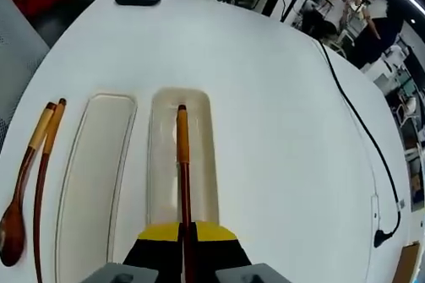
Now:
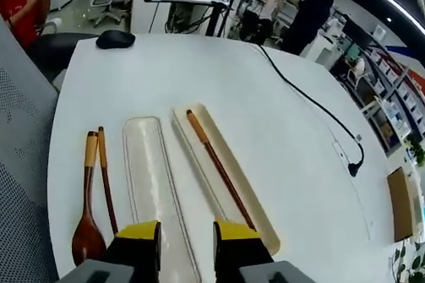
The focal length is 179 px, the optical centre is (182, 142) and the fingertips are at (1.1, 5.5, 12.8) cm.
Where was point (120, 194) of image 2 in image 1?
[52, 187]
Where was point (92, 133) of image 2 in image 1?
[51, 105]
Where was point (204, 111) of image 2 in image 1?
[203, 109]
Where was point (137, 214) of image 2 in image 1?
[63, 212]
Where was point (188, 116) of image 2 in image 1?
[179, 112]
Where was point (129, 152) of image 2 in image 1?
[82, 137]
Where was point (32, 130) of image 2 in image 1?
[6, 95]
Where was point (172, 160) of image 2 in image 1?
[128, 161]
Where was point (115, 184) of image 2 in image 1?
[50, 176]
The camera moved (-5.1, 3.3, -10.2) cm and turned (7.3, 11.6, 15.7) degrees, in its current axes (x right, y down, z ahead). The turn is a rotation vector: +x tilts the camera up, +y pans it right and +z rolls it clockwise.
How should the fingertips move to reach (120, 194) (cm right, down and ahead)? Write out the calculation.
Same point in image 1: (52, 187)
Lens distortion: too large to triangulate
Depth ≈ 19.7 cm
Right of the camera ≈ -7.4 cm
Down from the camera ≈ 6.1 cm
Offset = (right, down, depth) - fingertips = (-7.4, 6.1, 19.7) - (1.1, 5.5, 12.8) = (-8.5, 0.6, 6.9) cm
Between the fingers? no
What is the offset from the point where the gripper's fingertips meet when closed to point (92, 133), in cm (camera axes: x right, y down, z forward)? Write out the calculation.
Same point in image 1: (51, 105)
Lens distortion: too large to triangulate
Depth ≈ 22.7 cm
Right of the camera ≈ -12.6 cm
Down from the camera ≈ -1.4 cm
Offset = (right, down, depth) - fingertips = (-12.6, -1.4, 22.7) - (1.1, 5.5, 12.8) = (-13.7, -6.9, 9.9) cm
Between the fingers? no
